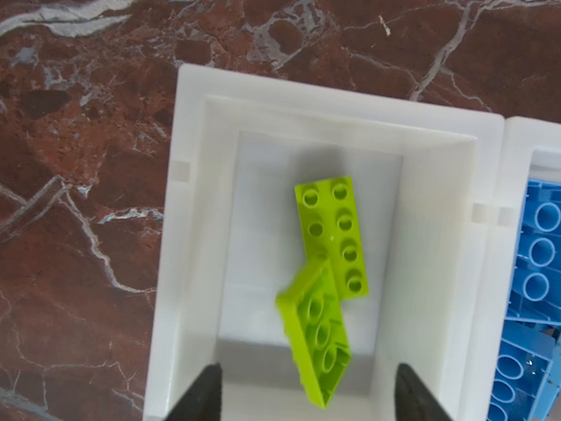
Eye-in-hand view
To bring the blue lego at <555, 201> toward the lime green lego at <307, 303>, should the gripper drag it leftward in the image?
yes
To set a sponge in the opposite half of the image from the blue lego at <555, 201>, should the robot put it in the right or left half?
left
